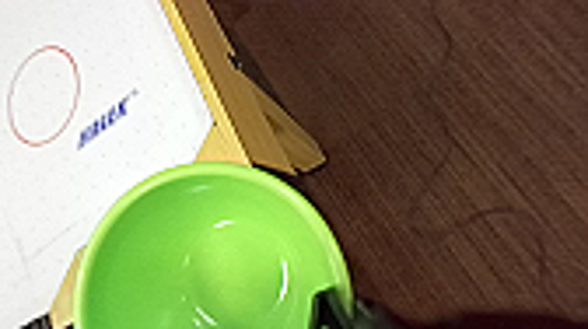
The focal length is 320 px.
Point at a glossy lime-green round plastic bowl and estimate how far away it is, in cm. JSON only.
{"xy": [211, 257], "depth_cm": 19.5}
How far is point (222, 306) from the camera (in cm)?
18.7
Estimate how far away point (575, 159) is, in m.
0.82
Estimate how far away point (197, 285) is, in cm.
19.1
